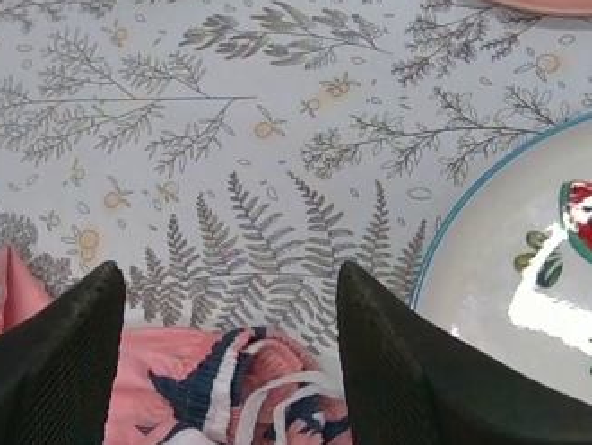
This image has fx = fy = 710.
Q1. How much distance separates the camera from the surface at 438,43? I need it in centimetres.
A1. 33.8

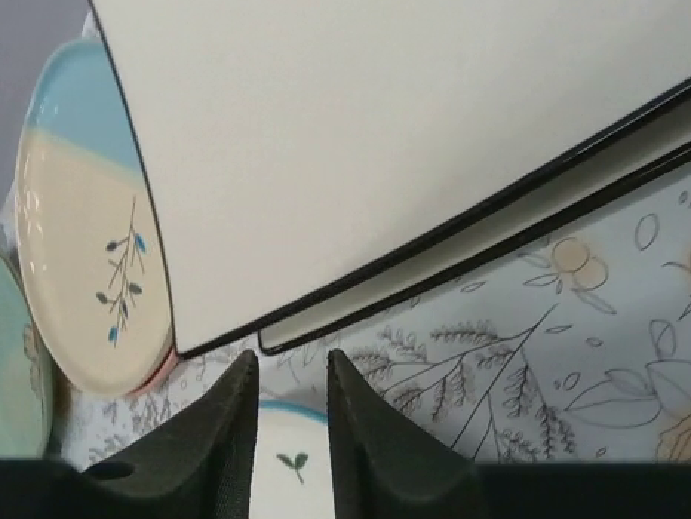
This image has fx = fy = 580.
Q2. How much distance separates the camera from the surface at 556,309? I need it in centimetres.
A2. 18.0

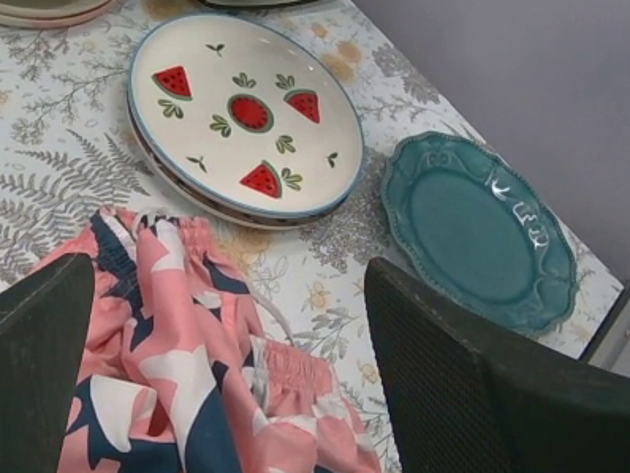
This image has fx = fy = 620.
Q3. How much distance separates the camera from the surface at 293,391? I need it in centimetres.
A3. 38.9

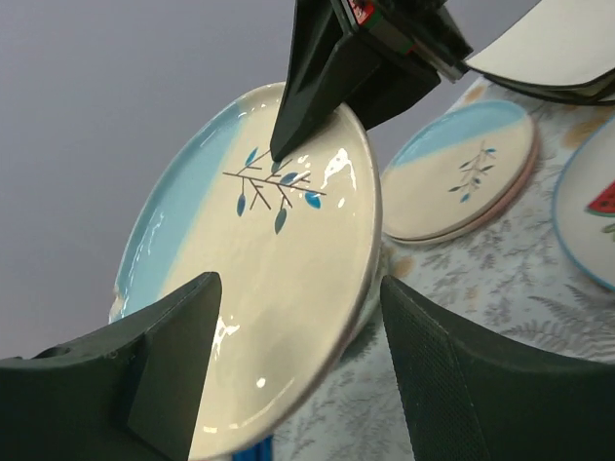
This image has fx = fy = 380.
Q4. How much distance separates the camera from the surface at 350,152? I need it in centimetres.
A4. 17.9

